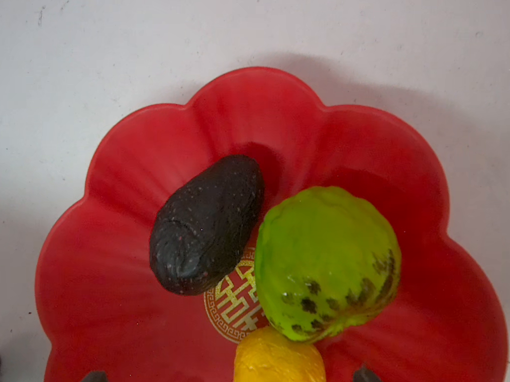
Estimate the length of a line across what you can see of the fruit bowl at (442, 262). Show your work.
Physical size ≈ 25.2 cm
Opposite edges: (35, 282), (490, 282)
Size in pixels = 490 − 35 = 455 px
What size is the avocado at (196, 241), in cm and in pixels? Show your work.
Physical size ≈ 8.7 cm
Opposite edges: (173, 293), (236, 155)
Size in pixels = √((236 − 173)² + (293 − 155)²) = 152 px
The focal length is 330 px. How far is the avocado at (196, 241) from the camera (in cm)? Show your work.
Depth = focal length × physical size / size in pixels = 330 × 8.7 / 152 = 18.9 cm
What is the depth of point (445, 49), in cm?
22.9
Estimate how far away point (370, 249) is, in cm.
14.9
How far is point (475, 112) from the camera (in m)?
0.216
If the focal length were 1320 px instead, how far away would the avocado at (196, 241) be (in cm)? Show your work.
Depth = focal length × physical size / size in pixels = 1320 × 8.7 / 152 = 75.6 cm
